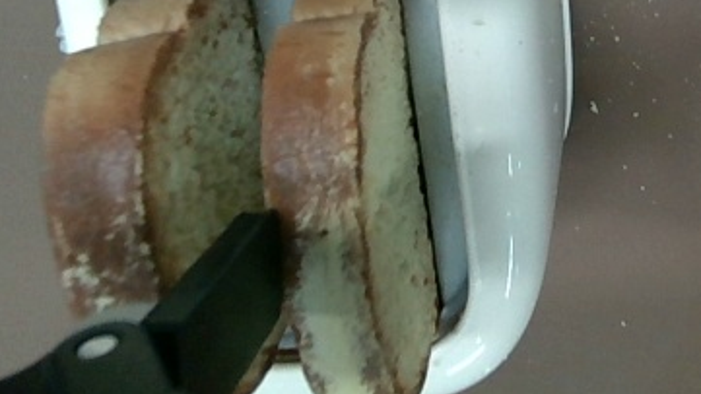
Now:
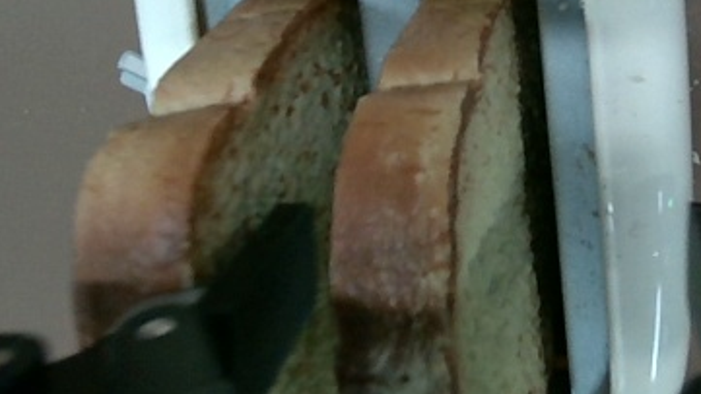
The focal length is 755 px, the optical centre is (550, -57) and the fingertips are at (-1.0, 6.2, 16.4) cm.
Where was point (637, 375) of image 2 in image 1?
[493, 284]
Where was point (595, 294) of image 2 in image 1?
[455, 207]
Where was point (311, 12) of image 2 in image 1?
out of view
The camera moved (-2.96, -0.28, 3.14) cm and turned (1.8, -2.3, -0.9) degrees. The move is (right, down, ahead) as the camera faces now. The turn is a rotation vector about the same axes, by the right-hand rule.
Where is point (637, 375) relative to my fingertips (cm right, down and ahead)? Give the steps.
In image 1: (493, 284)
Lens distortion: small
Without the rotation = (493, 284) rotated by (-1.8, 2.3, 0.9) degrees = (517, 311)
Disparity in x = 517 - 637 = -120 px
Pixels from centre = 517 - 550 = -33 px
Depth = (focal length * move right - pixels from centre * move ahead) / disparity = (755 * (-2.96) - (-33) * 3.14) / (-120) = (-2234.8 - (-103.62)) / (-120) = -2131.18 / (-120) = 17.8 cm
Right of the camera = (x - centre x) * depth / focal length = (637 - 550) * 17.8 / 755 = 2.1 cm
Down from the camera = (y - centre y) * depth / focal length = (375 - (-57)) * 17.8 / 755 = 10.2 cm
From the fingertips = (right, down, depth) - fingertips = (2.1, 10.2, 17.8) - (-1.0, 6.2, 16.4) = (3.1, 4.0, 1.4) cm
If I closed now, would that point be between the fingertips? no
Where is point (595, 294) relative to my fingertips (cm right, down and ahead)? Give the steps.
In image 1: (455, 207)
Lens distortion: small
Without the rotation = (455, 207) rotated by (-1.8, 2.3, 0.9) degrees = (480, 231)
Disparity in x = 480 - 595 = -115 px
Pixels from centre = 480 - 550 = -70 px
Depth = (focal length * move right - pixels from centre * move ahead) / disparity = (755 * (-2.96) - (-70) * 3.14) / (-115) = (-2234.8 - (-219.8)) / (-115) = -2015 / (-115) = 17.5 cm
Right of the camera = (x - centre x) * depth / focal length = (595 - 550) * 17.5 / 755 = 1.0 cm
Down from the camera = (y - centre y) * depth / focal length = (294 - (-57)) * 17.5 / 755 = 8.1 cm
From the fingertips = (right, down, depth) - fingertips = (1.0, 8.1, 17.5) - (-1.0, 6.2, 16.4) = (2.0, 1.9, 1.1) cm
If I closed now, would that point be between the fingertips? no
